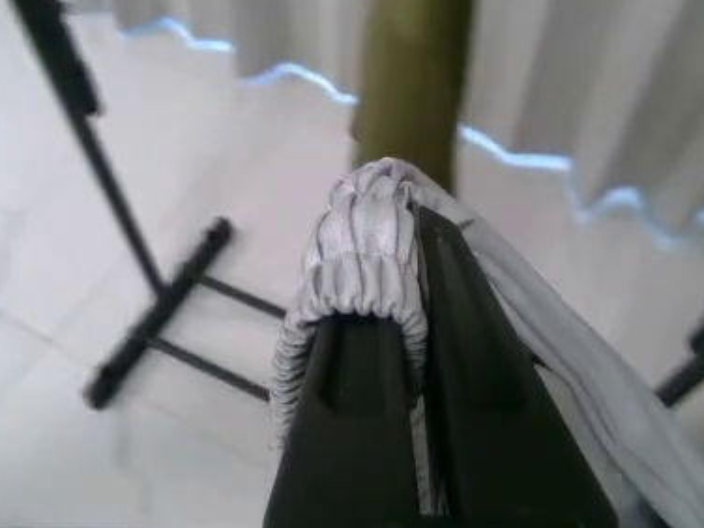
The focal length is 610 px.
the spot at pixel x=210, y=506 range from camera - 89.9 centimetres.
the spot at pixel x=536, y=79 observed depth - 112.8 centimetres.
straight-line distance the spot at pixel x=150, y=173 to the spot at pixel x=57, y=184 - 19.3 centimetres.
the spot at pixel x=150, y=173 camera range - 126.6 centimetres.
